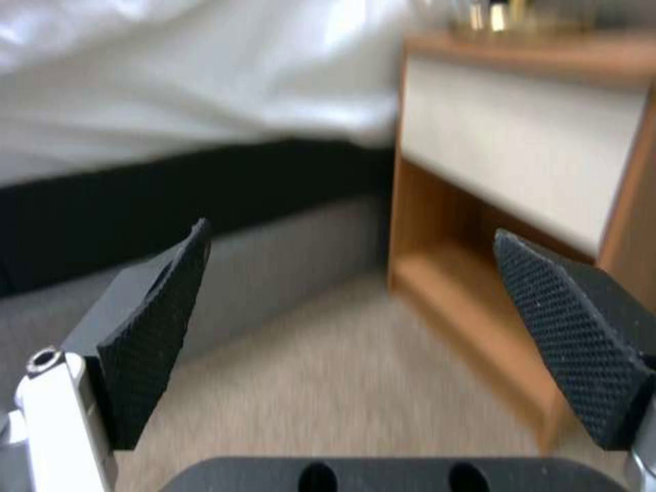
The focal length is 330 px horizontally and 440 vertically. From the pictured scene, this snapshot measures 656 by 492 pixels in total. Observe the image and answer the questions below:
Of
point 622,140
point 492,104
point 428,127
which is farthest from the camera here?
point 428,127

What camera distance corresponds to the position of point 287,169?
0.630m

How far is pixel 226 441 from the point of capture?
0.546m

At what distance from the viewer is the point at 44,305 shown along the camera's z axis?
0.486 metres

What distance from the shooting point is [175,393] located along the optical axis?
24.06 inches

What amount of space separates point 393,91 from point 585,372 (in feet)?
2.000

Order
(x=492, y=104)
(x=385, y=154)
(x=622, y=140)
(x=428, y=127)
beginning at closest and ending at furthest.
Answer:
1. (x=622, y=140)
2. (x=492, y=104)
3. (x=428, y=127)
4. (x=385, y=154)

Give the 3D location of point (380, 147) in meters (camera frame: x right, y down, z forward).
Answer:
(0.107, -0.155, 0.707)

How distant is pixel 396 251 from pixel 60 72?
615 millimetres

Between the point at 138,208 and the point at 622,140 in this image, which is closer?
the point at 622,140

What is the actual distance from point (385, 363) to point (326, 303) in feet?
0.610

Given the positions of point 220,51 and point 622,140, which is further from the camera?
point 220,51

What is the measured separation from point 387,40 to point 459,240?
40.1cm

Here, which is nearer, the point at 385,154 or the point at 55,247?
the point at 55,247

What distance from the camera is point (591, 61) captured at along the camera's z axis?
13.18 inches

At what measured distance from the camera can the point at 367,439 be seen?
538 mm

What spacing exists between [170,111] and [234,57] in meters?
0.112

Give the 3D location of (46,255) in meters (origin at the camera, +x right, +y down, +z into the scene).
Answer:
(-0.416, 0.011, 0.484)

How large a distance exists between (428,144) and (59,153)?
21.88 inches

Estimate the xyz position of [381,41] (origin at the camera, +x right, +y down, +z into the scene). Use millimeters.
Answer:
(92, -272, 590)

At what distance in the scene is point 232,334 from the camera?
69.5 centimetres

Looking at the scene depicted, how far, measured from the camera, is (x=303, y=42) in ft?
1.764

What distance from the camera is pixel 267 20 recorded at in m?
0.512
